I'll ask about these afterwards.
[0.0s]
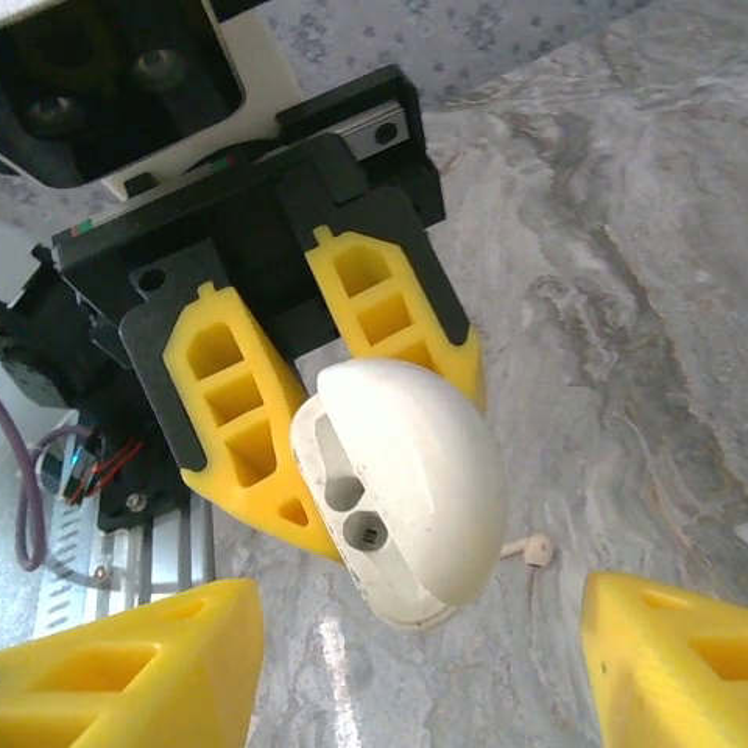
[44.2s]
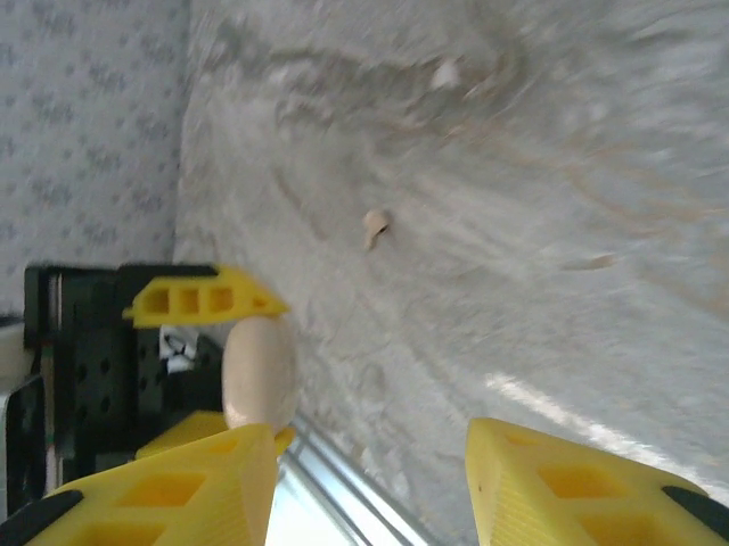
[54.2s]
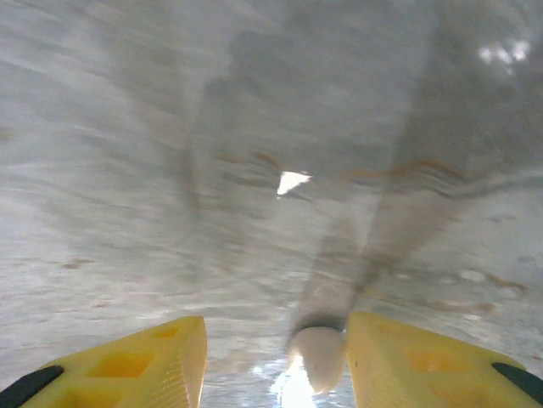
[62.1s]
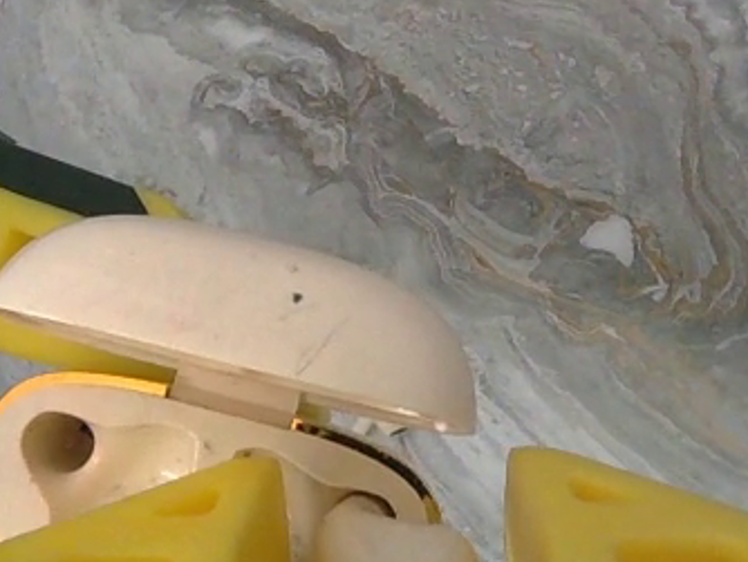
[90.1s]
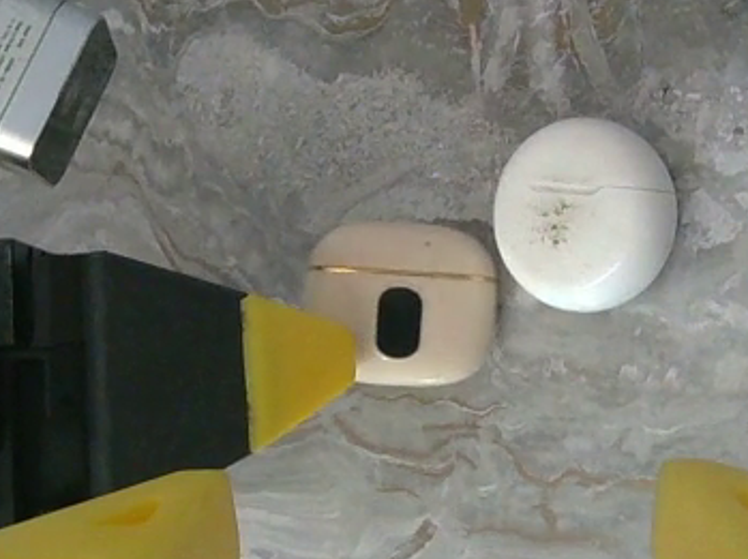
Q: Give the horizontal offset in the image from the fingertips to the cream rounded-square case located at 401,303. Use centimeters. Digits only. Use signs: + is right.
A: -1.0
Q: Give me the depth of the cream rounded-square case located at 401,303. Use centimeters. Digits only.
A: 23.9
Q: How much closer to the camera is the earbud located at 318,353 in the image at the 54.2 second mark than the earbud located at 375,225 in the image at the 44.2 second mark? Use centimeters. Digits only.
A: 22.0
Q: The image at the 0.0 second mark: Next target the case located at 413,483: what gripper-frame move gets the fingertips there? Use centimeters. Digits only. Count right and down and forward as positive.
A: [-0.1, -1.8, 0.6]
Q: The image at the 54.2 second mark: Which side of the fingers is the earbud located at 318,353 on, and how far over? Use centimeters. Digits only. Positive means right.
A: 1.3
